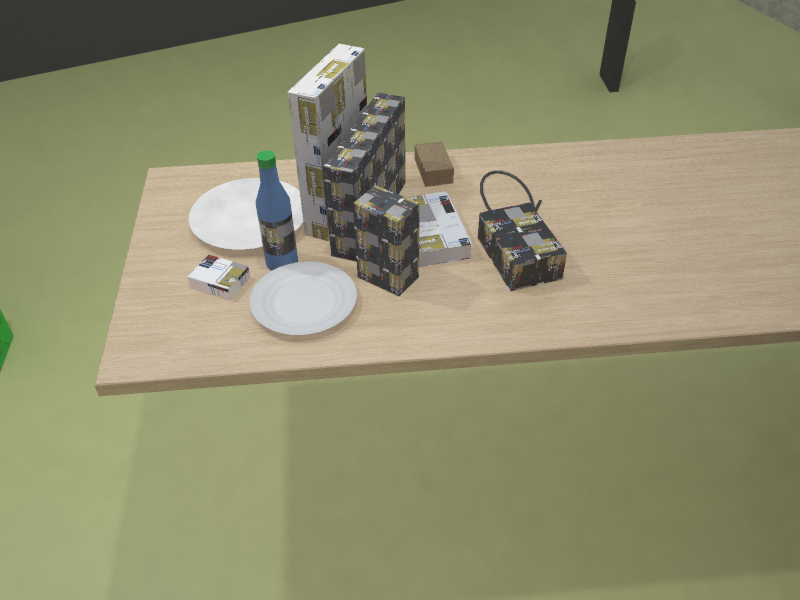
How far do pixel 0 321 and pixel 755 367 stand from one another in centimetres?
219.7

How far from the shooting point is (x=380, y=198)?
4.313 feet

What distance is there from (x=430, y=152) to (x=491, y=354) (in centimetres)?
54.5

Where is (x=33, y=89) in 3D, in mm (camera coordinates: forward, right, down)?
(3505, -1633, -938)

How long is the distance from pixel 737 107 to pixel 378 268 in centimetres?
254.6

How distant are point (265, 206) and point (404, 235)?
24.3cm

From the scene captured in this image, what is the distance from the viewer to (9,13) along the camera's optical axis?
3.399 m

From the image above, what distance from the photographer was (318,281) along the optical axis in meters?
1.407

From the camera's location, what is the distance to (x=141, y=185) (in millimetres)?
2957

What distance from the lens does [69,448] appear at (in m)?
2.086

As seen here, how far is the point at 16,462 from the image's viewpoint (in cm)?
205.6

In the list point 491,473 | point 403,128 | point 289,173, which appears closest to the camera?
point 403,128

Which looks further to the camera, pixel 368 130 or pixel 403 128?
pixel 403 128

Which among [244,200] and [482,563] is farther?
[482,563]

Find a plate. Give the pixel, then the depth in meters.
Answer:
(235, 214), 1.555 meters

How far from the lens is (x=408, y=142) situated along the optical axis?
314.9 centimetres

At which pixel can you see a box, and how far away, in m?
(387, 239), 1.309 m

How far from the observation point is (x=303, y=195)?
1443mm

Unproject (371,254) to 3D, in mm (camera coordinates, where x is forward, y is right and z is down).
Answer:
(1357, -49, -79)
